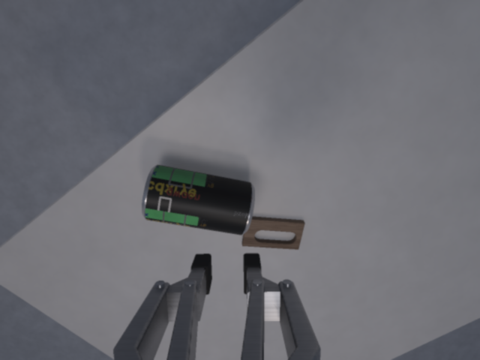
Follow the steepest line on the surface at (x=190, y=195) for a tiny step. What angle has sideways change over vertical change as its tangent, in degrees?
56
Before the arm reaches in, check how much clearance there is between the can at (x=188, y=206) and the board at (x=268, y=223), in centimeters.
1.0
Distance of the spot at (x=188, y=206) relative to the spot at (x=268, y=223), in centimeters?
12.8
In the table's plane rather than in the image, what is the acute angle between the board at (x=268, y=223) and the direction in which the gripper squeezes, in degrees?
7
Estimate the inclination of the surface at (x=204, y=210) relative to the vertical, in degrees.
80
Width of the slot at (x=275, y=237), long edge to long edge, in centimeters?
2.1
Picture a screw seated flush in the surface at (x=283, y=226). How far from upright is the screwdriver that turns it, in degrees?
0
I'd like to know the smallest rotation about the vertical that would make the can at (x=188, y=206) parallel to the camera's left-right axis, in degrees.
13
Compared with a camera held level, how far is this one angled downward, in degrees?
67
